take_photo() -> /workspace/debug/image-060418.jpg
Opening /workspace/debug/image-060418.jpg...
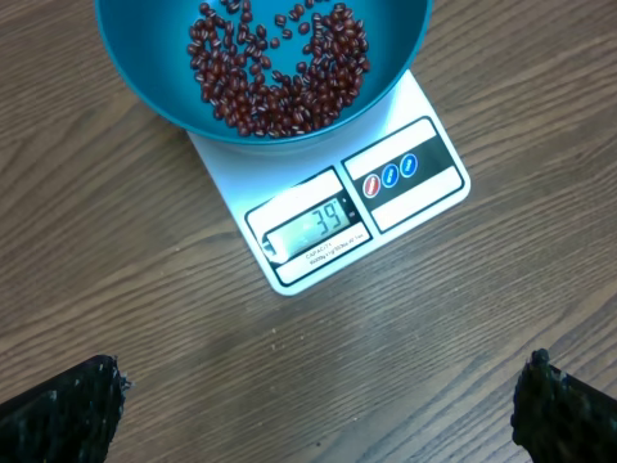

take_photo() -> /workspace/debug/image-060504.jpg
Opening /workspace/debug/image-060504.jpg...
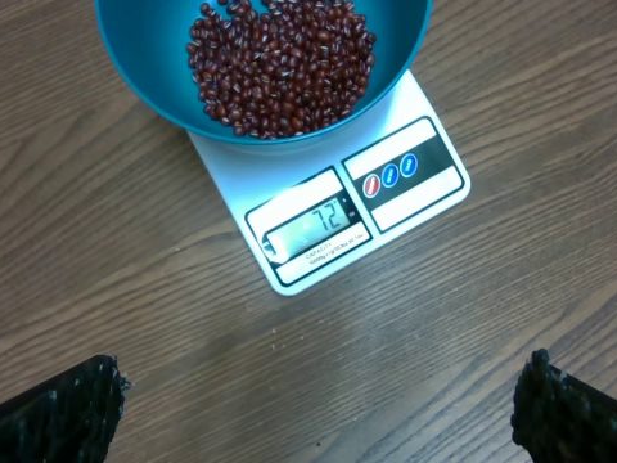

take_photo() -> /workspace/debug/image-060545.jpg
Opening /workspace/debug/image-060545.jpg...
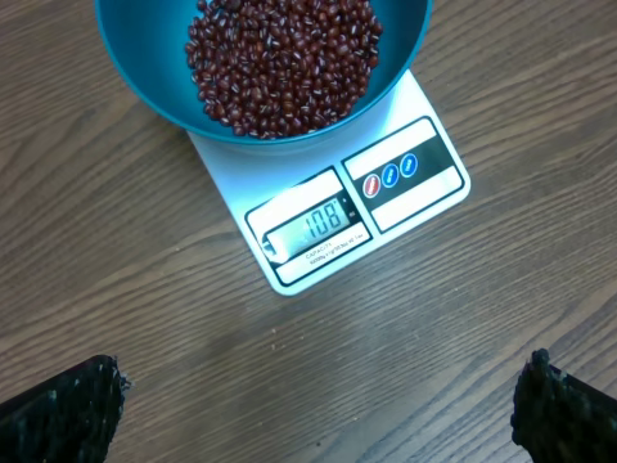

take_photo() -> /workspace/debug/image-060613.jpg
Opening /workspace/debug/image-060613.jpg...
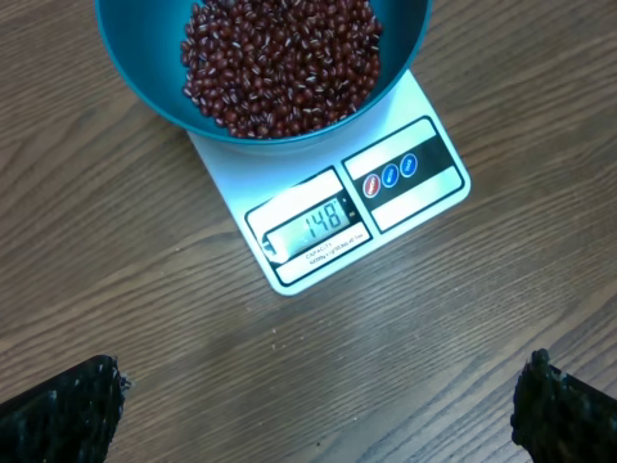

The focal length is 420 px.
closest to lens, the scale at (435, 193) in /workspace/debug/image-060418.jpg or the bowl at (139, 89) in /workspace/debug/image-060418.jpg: bowl
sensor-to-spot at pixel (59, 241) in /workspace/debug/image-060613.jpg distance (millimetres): 299
